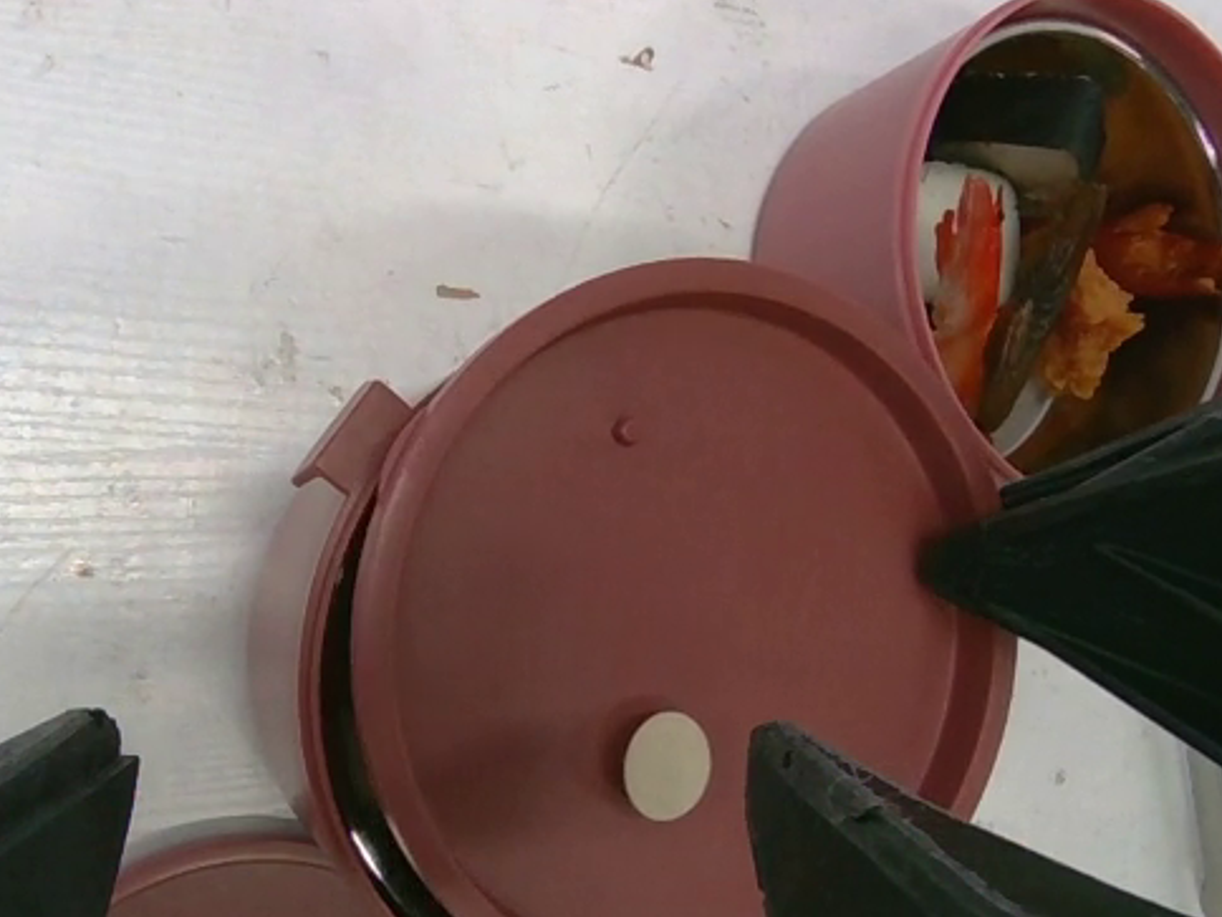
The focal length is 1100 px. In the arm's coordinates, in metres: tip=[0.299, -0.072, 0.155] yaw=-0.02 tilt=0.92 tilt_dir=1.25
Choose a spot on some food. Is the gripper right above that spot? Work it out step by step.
Food: at (1102, 322)
Spot straight below the gripper: (350, 704)
Offset right in the picture ~ 0.246 m
Offset up in the picture ~ 0.102 m
Picture right, in the arm's axes = (cos(yaw), sin(yaw)) = (cos(-0.02), sin(-0.02)) = (1.000, -0.020)
Picture up, in the arm's axes = (-sin(yaw), cos(yaw)) = (0.020, 1.000)
Move = offset right * picture right + offset up * picture up = 0.246 * (1.000, -0.020) + 0.102 * (0.020, 1.000) = (0.248, 0.097) m
Target = tip + move = (0.299, -0.072) + (0.248, 0.097) = (0.547, 0.025) m
Distance to move = sqrt(0.248**2 + 0.097**2) = 0.266 m
Lined up (within 0.02 m)? 0.266 >= 0.02, so no
